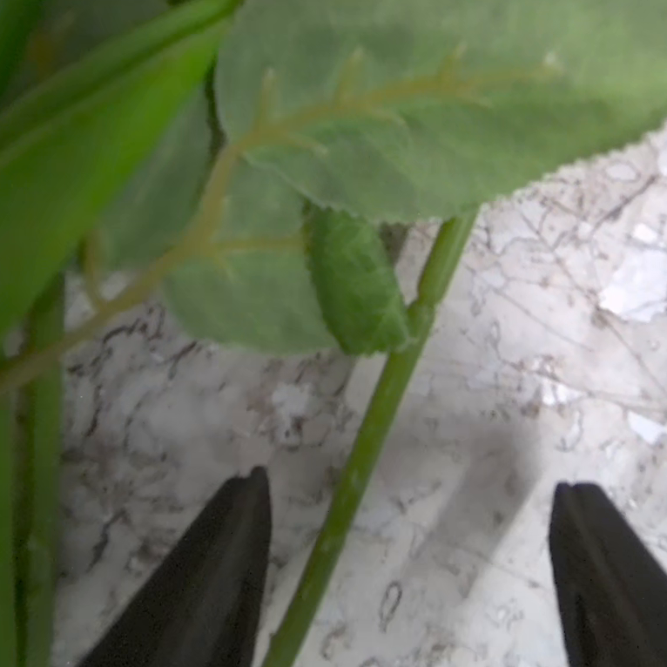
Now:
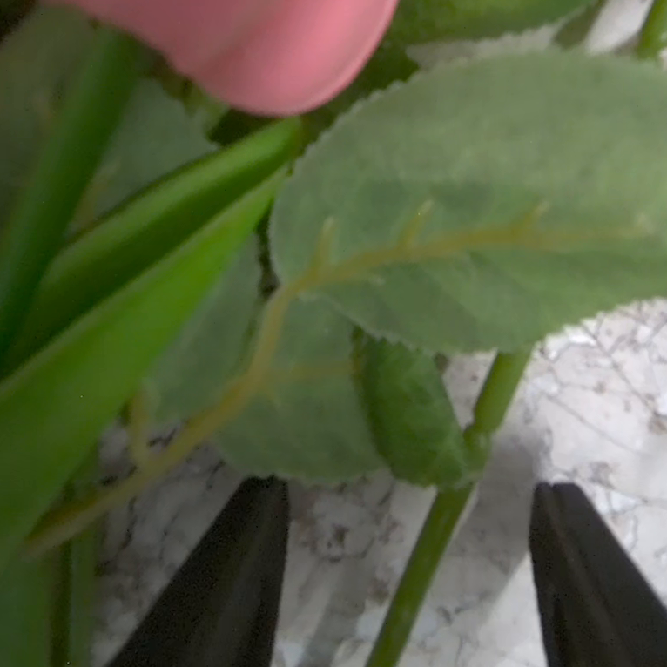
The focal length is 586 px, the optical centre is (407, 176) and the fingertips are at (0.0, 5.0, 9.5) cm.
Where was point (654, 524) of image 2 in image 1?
[598, 417]
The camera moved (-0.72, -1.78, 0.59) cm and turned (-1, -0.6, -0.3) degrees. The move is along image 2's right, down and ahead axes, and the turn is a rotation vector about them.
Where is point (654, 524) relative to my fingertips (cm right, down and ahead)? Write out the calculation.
Same point in image 1: (598, 417)
Lens distortion: small
With the camera's turn undone = (598, 417) rotated by (1, 0.6, 0.3) degrees = (602, 407)
Shift in y = 407 - 524 = -117 px
Pixels from centre = 407 - 176 = 231 px
Depth = (focal length * move down - pixels from centre * move ahead) / shift = (586 * (-1.78) - 231 * 0.59) / (-117) = (-1043.08 - 136.29) / (-117) = -1179.37 / (-117) = 10.1 cm
Right of the camera ~ 4.3 cm
Down from the camera ~ 5.6 cm
Offset = (right, down, depth) - fingertips = (4.3, 5.6, 10.1) - (0.0, 5.0, 9.5) = (4.3, 0.6, 0.6) cm
Is that point where the fingertips would close? maybe
